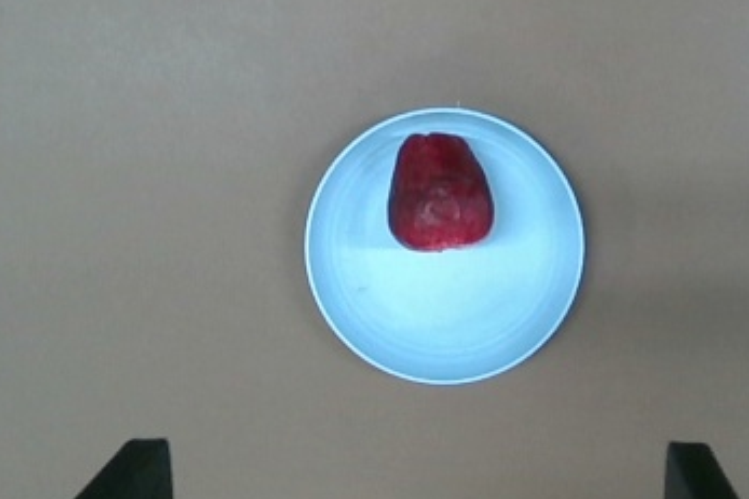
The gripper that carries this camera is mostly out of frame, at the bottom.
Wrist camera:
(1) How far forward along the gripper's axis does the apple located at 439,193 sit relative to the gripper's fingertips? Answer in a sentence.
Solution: The approach depth from the fingertips to the apple located at 439,193 is about 365mm.
